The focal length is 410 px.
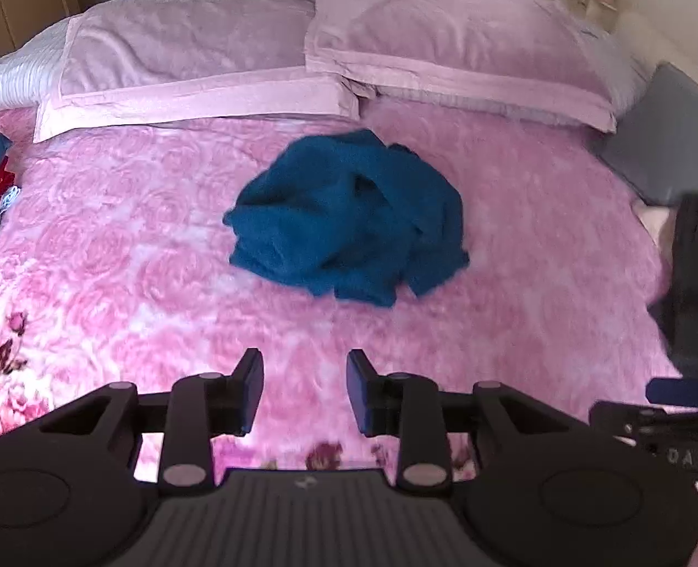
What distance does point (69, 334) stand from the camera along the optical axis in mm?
485

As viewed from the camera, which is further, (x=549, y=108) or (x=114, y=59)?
(x=549, y=108)

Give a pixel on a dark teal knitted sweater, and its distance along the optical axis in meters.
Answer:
(347, 215), 0.529 meters

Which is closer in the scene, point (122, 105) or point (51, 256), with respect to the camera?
point (51, 256)

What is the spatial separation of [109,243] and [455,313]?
0.56 metres

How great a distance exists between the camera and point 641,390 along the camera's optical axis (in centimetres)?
51.3

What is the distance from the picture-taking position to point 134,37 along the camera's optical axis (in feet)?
2.33

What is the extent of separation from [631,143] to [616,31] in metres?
0.74

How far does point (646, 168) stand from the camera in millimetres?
745

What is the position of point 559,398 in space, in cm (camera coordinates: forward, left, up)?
(50.6, -29.7, -16.3)

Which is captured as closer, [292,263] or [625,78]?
[292,263]

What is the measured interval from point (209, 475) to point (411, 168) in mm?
544

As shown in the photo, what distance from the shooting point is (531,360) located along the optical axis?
541mm

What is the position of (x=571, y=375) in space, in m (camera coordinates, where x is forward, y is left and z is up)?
(0.529, -0.329, -0.138)

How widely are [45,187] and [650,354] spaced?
1.18 meters

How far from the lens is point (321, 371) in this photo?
1.683 ft

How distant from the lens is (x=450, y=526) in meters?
0.05

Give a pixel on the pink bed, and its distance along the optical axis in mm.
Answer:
[121,281], 550 mm

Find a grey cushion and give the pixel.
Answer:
[677, 149]

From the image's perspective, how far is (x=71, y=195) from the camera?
0.65 metres
